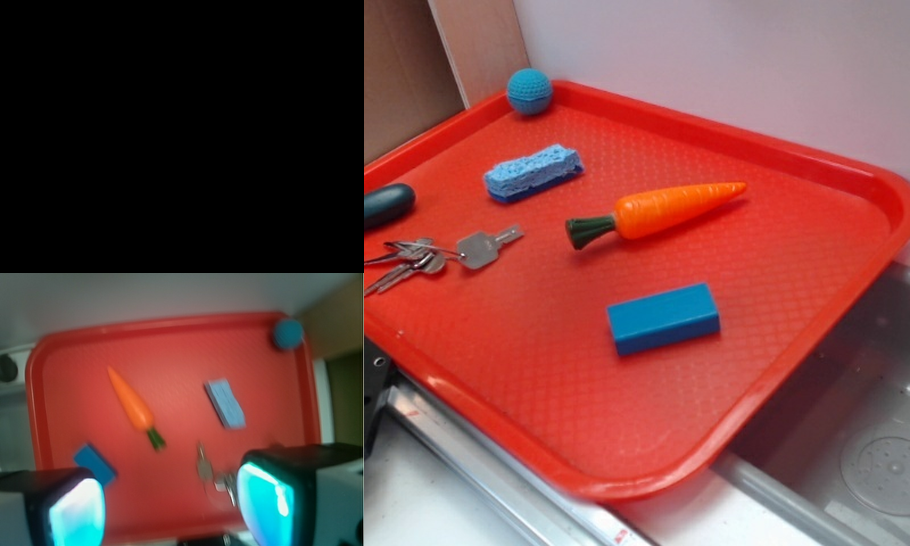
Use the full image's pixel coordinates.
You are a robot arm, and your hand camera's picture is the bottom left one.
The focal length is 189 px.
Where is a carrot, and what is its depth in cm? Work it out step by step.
Location: (132, 404)
Edge pixels: (112, 367), (159, 449)
Apparent span = √((159 − 112)² + (449 − 367)²) = 95 px
Physical span ≈ 12.9 cm
Distance = focal length × physical span / apparent span = 189 × 12.9 / 95 = 25.7 cm
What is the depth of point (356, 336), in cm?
19.0
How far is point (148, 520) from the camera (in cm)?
26.2
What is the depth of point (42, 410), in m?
0.249
